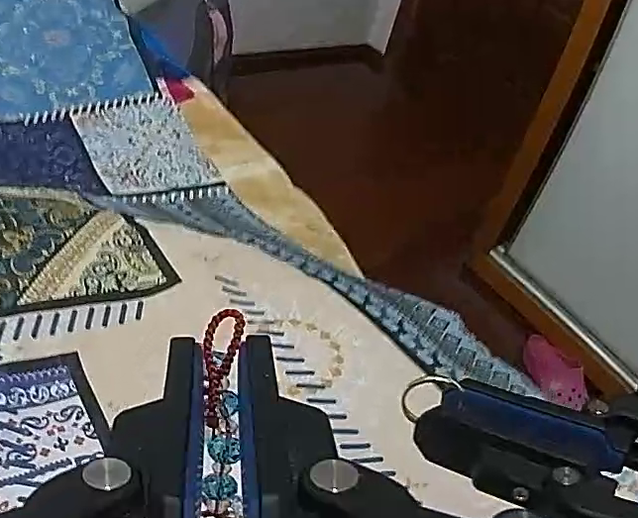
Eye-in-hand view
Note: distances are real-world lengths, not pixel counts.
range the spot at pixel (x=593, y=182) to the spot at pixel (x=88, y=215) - 107.3 centimetres
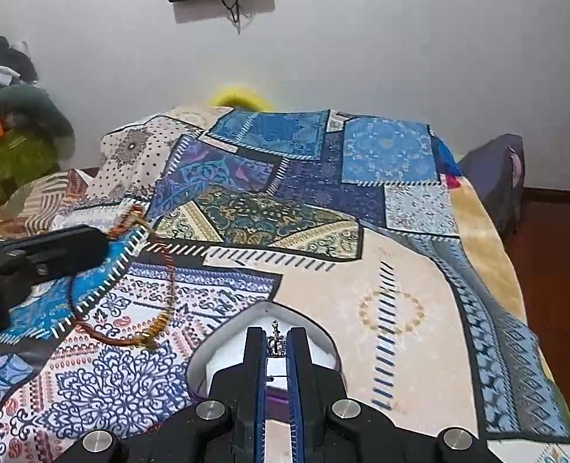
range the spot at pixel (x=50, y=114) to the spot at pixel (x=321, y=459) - 189.6 centimetres
